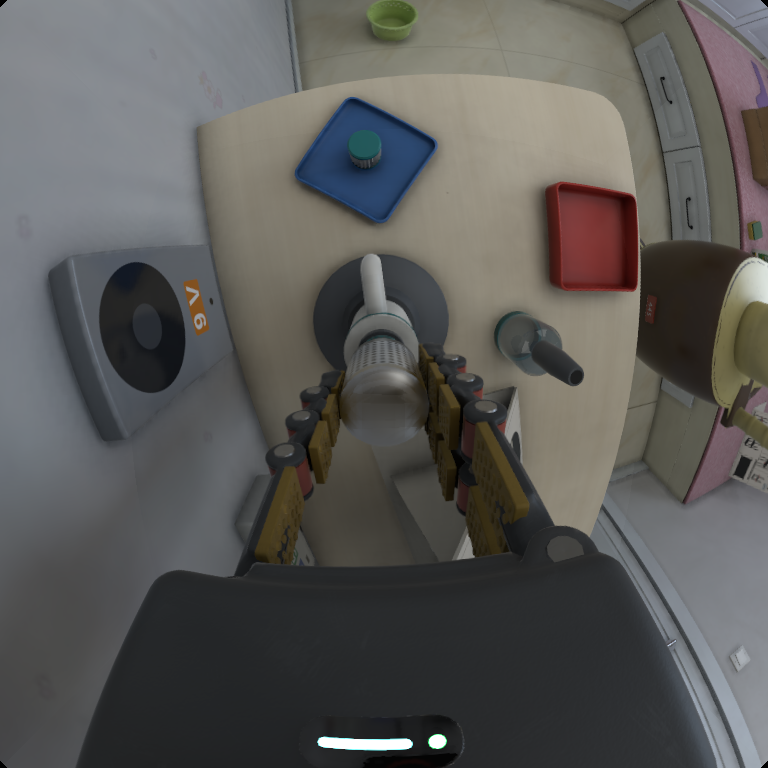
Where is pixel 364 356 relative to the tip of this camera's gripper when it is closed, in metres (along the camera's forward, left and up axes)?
(0.000, 0.010, 0.021)

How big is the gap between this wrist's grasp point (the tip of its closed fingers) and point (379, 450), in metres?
0.249

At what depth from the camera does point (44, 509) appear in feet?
0.295

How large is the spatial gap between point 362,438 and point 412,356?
0.057m

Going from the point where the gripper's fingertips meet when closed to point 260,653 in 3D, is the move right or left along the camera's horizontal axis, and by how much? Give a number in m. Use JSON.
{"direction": "left", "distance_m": 0.017}

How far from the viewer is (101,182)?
134 mm

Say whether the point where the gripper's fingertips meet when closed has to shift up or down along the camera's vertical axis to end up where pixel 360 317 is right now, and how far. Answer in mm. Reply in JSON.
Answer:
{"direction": "up", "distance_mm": 59}

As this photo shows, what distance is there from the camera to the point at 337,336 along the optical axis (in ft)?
1.088

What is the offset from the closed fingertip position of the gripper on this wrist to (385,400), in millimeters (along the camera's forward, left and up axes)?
(-18, -1, -1)

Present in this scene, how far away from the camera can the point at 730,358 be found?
14.77 inches

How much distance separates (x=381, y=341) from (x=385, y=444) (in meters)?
0.060

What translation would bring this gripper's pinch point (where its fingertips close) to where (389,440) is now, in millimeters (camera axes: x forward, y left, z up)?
(-9, -3, -21)

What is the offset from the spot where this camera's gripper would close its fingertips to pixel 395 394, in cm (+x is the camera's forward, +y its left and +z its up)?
(-1.9, -0.6, 0.2)

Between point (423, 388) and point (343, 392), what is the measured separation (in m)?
0.038

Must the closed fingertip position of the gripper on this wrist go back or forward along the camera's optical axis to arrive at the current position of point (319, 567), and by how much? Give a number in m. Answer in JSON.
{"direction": "back", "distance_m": 0.115}

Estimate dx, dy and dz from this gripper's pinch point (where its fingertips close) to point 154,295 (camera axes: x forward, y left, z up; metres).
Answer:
(0.010, 0.157, 0.068)

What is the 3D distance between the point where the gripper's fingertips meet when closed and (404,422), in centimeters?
2.0

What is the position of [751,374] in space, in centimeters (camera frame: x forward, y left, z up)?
(33.3, -71.2, 1.8)

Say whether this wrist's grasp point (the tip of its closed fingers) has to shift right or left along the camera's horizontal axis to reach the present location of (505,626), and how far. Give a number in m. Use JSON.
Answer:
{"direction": "right", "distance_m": 0.018}

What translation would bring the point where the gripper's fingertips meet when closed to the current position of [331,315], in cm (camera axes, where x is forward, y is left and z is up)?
(15.5, 5.3, 7.7)
